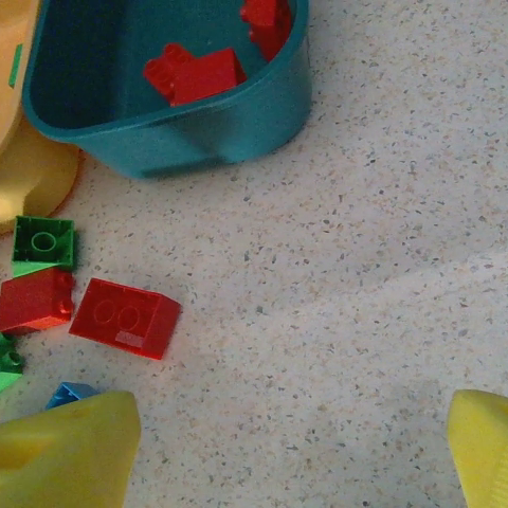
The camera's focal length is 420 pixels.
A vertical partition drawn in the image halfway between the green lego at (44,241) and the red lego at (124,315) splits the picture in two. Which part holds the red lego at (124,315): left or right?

right

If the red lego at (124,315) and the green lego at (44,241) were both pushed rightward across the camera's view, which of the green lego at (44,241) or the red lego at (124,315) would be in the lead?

the red lego

